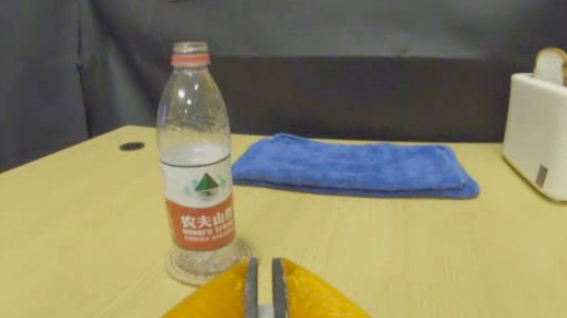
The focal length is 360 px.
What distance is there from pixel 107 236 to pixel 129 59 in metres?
0.635

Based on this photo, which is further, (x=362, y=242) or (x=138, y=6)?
(x=138, y=6)

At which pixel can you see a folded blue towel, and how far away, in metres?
(355, 166), 0.523 metres

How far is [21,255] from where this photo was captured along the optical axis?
0.330 m

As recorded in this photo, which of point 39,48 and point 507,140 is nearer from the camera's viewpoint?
point 507,140

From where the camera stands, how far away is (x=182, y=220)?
0.973ft

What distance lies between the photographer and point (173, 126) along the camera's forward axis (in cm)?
26.7

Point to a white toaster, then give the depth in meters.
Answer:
[565,132], 0.361 meters

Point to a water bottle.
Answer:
[197,164]

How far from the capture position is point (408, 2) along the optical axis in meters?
0.586

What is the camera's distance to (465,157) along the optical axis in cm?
58.4

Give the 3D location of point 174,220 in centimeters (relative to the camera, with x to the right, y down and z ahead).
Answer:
(-9.4, 6.1, 30.1)

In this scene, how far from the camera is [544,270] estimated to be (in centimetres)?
27.5

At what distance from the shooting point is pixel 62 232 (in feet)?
1.293

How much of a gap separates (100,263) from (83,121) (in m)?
0.737

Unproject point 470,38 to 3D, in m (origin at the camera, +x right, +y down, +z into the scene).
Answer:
(0.345, -0.240, 0.563)

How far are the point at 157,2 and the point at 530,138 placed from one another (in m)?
0.840

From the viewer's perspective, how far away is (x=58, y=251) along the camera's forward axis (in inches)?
13.74

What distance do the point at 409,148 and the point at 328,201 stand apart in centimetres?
20.1

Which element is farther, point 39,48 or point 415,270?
point 39,48
